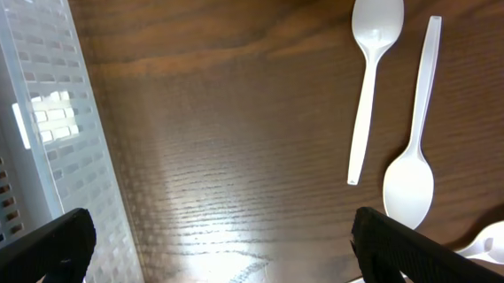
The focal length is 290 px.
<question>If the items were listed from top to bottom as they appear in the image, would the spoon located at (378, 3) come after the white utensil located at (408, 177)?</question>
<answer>No.</answer>
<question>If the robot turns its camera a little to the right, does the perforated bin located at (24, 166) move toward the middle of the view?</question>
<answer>No.</answer>
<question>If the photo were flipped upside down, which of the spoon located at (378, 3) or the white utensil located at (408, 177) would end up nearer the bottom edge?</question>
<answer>The spoon.</answer>
